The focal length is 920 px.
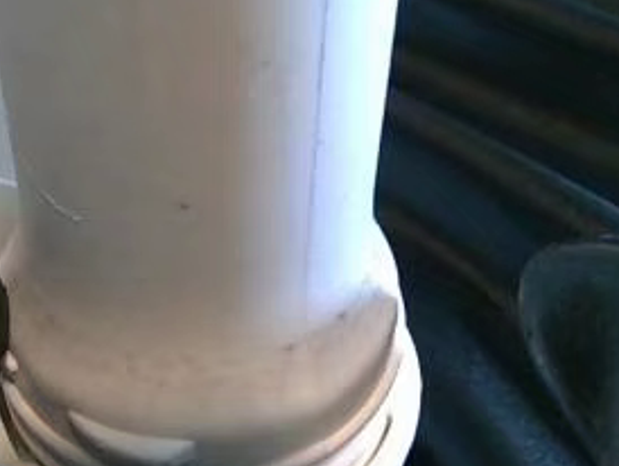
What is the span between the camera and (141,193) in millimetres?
71

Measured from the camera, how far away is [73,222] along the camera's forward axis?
7.7cm

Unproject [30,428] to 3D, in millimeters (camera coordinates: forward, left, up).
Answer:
(87, 27, -19)

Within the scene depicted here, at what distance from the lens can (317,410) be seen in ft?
0.282

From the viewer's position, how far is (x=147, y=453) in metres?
0.081

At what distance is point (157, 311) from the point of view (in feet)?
0.258

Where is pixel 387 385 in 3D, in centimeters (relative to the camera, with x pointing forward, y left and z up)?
(9.5, -0.8, -1.5)

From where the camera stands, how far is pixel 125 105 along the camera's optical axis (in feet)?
0.217

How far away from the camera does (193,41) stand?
62 millimetres

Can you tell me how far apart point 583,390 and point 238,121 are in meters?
0.046

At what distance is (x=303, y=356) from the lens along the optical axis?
8.4cm

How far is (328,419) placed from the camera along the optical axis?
0.087 metres

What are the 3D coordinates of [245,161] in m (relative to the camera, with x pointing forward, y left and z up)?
(0.069, 0.005, 0.005)

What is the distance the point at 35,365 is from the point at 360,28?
1.73 inches

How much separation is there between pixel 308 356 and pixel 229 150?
24 mm

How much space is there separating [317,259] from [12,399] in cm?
3.4

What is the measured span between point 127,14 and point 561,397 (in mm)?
60

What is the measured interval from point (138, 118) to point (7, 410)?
3.9 cm
